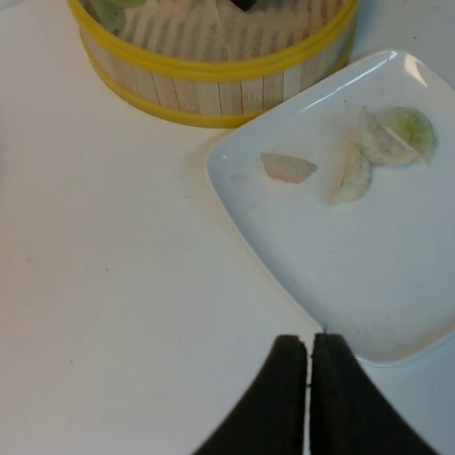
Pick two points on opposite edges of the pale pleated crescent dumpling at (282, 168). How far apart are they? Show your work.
Physical size ≈ 4.2 cm
Edge pixels: (264, 165), (312, 173)
Size in the image = √((312 − 264)² + (173 − 165)²) = 49 px
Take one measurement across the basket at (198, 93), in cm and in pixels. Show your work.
Physical size ≈ 22.8 cm
Edge pixels: (91, 64), (345, 64)
Size in the image = 345 − 91 = 254 px
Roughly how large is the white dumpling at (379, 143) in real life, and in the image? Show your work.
Physical size ≈ 5.4 cm
Edge pixels: (358, 125), (403, 164)
Size in the image = √((403 − 358)² + (164 − 125)²) = 60 px
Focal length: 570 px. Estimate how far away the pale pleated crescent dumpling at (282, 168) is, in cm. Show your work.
Depth = focal length × physical size ÷ size in the image = 570 × 4.2 ÷ 49 = 48.9 cm
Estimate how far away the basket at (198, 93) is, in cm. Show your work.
Depth = focal length × physical size ÷ size in the image = 570 × 22.8 ÷ 254 = 51.2 cm
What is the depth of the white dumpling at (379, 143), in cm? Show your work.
Depth = focal length × physical size ÷ size in the image = 570 × 5.4 ÷ 60 = 51.3 cm
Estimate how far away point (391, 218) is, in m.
0.470
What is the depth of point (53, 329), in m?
0.413
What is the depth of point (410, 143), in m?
0.500
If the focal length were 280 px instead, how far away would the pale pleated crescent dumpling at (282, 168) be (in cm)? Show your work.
Depth = focal length × physical size ÷ size in the image = 280 × 4.2 ÷ 49 = 24.0 cm
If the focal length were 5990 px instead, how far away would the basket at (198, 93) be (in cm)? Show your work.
Depth = focal length × physical size ÷ size in the image = 5990 × 22.8 ÷ 254 = 537.7 cm
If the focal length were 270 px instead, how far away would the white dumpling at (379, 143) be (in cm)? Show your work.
Depth = focal length × physical size ÷ size in the image = 270 × 5.4 ÷ 60 = 24.3 cm
